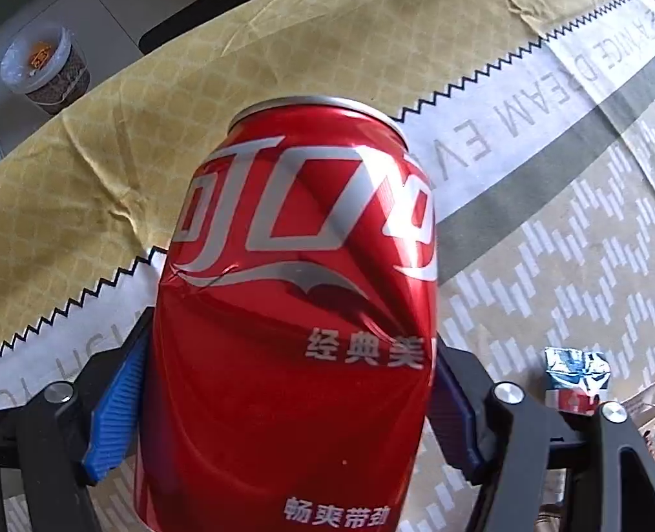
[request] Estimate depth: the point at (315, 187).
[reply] 0.07 m, roughly.
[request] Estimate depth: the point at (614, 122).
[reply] 0.17 m, roughly.
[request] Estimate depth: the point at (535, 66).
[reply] 0.17 m, roughly.
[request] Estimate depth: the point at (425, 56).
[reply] 0.16 m, roughly.
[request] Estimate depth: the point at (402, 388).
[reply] 0.08 m, roughly.
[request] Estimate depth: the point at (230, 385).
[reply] 0.08 m, roughly.
